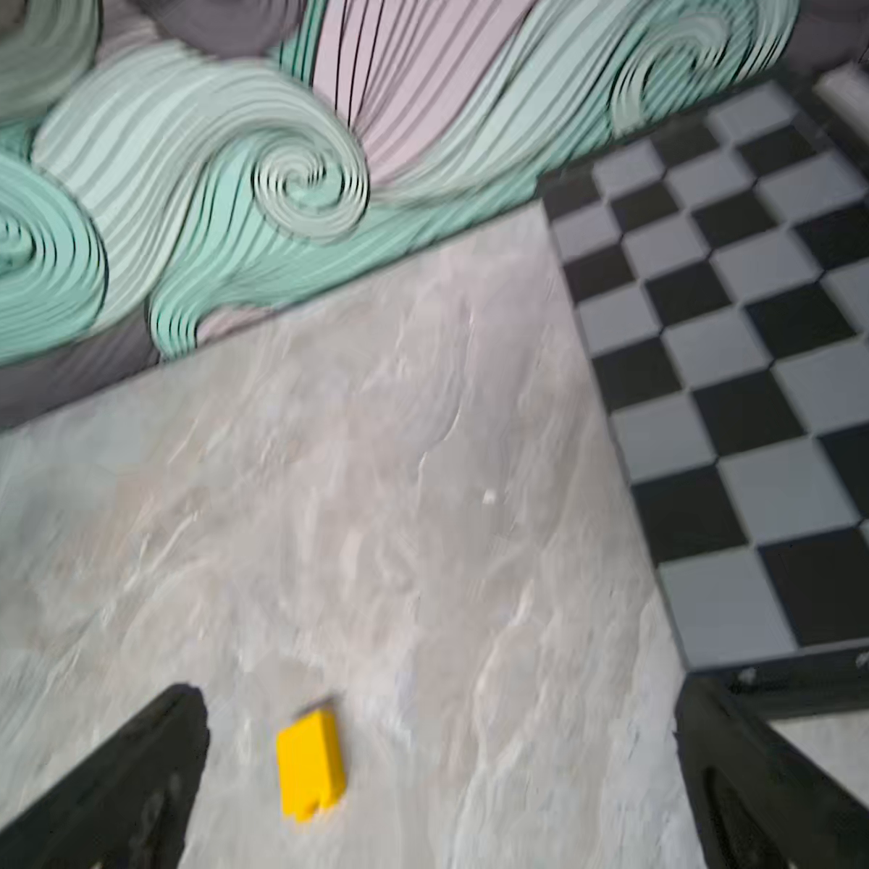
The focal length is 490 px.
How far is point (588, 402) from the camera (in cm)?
31.3
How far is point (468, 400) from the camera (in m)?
0.353
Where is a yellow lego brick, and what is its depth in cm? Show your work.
Location: (309, 746)
Endpoints: (279, 768), (343, 762)
Size in the image = √((343 − 279)² + (768 − 762)²) = 64 px
True size ≈ 3.7 cm
Distance = focal length × true size / size in the image = 490 × 3.7 / 64 = 28.3 cm
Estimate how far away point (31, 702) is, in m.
0.390
